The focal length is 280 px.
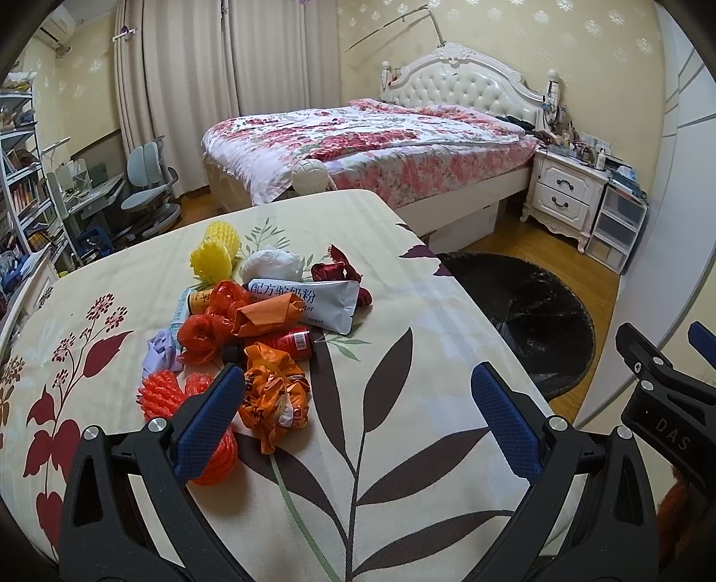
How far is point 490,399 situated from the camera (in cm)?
9.4

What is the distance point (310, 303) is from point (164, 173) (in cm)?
261.8

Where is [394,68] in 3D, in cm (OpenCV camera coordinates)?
(38.7, -241.7, 230.2)

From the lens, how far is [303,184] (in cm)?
62.6

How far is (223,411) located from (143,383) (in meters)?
0.092

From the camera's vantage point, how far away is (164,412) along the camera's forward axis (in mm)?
119

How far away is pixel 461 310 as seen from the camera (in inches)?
9.63

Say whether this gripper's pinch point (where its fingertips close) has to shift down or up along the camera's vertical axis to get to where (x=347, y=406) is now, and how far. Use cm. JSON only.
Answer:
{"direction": "down", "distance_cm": 4.4}

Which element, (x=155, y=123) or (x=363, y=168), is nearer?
(x=363, y=168)

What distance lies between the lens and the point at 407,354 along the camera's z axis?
0.206 meters

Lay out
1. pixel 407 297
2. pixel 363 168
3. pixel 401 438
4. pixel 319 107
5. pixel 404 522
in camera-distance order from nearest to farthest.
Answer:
1. pixel 404 522
2. pixel 401 438
3. pixel 407 297
4. pixel 363 168
5. pixel 319 107

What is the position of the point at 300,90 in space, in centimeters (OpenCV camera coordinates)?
(-65.3, -223.1, 247.3)

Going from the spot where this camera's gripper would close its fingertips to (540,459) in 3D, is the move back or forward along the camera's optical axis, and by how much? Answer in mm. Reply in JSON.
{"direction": "back", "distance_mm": 74}

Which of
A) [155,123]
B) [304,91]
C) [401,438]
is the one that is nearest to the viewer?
[401,438]

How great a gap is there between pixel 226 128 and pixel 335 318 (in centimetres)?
190.9

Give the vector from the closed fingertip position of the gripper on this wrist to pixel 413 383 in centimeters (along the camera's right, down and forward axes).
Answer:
(3.9, 3.2, 5.6)

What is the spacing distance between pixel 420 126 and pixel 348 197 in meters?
0.947

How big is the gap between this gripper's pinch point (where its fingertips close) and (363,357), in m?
0.076

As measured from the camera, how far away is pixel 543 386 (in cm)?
25.2

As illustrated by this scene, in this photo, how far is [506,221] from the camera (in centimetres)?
170.3

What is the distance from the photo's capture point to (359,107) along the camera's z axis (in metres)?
2.163

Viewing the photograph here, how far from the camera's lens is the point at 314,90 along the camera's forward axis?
2.567 m

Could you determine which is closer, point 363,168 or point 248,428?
point 248,428

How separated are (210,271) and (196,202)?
2.664m

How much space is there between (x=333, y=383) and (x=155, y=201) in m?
2.431

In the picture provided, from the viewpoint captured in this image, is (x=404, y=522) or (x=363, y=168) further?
(x=363, y=168)

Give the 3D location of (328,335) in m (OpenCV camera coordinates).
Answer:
(-0.025, 0.037, 0.222)
